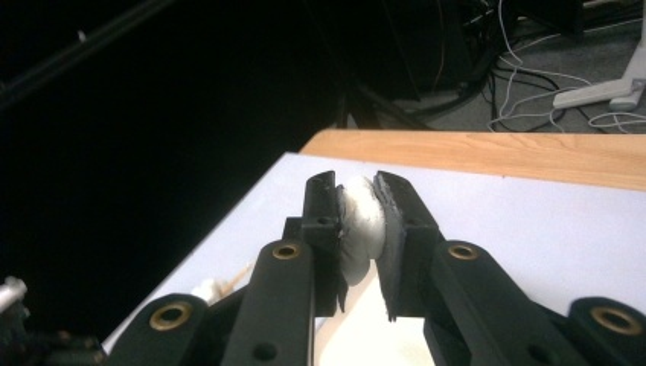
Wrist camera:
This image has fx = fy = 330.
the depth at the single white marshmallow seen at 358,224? 9.2 cm from the camera.
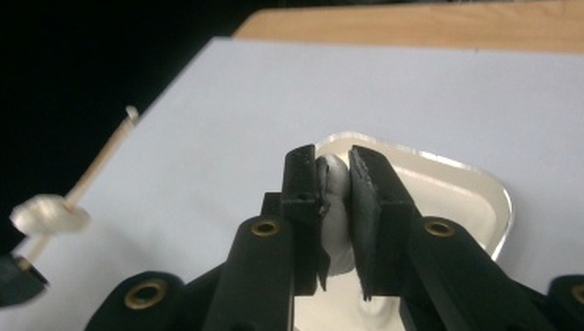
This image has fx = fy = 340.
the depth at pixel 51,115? 77.3 cm from the camera.
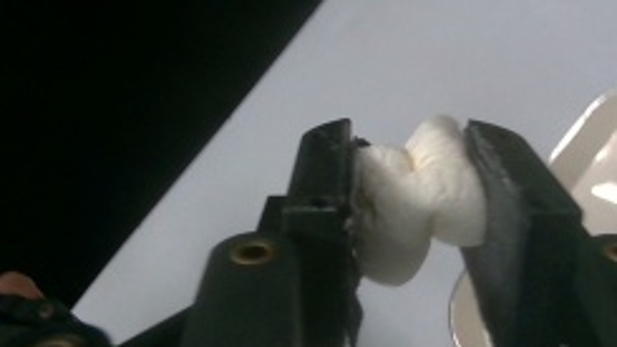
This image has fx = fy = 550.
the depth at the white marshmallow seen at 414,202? 9.2 cm from the camera.
